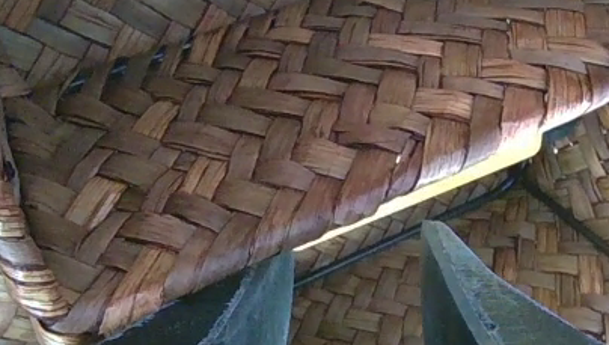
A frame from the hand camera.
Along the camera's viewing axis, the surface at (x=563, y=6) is 6 inches out.
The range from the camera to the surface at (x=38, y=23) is 6 inches.
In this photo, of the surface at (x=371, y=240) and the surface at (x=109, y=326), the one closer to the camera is the surface at (x=109, y=326).
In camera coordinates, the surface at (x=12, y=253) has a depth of 4 inches.
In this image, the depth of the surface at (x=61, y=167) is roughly 5 inches.
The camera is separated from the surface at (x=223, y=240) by 5 inches.
